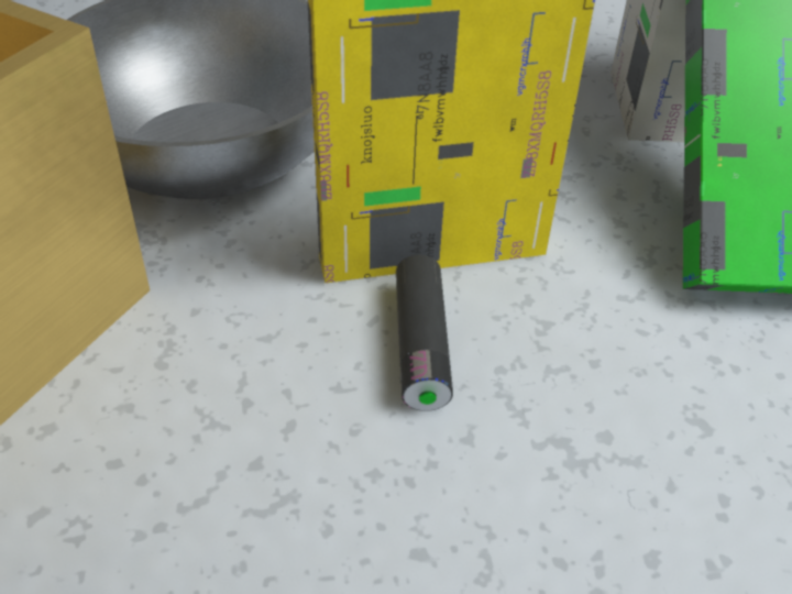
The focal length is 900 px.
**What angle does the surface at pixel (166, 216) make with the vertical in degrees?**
90°

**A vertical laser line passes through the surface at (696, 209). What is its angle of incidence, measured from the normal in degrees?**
88°

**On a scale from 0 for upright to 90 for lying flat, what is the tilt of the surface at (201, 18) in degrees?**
18°

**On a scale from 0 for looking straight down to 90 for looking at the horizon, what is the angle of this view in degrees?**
45°

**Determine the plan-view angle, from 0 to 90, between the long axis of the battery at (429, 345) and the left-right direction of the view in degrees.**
88°

